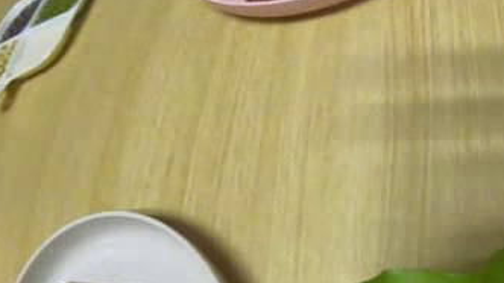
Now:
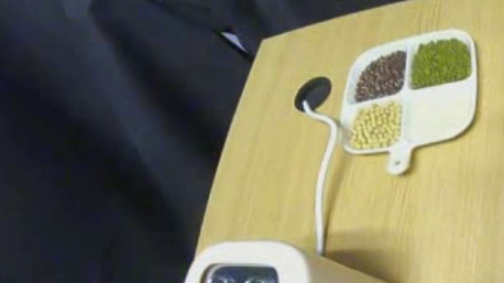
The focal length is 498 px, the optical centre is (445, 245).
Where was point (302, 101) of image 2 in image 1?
out of view
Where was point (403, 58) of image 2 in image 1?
out of view
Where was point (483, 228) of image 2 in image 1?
[38, 157]
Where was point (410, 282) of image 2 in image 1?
out of view
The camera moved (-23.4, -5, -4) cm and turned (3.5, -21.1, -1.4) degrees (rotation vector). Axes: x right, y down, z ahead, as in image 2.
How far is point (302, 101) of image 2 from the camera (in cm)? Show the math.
Match in image 1: out of view, so can't triangulate
Estimated depth: about 60.5 cm
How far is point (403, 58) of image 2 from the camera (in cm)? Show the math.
Match in image 1: out of view, so can't triangulate
Estimated depth: about 54.3 cm
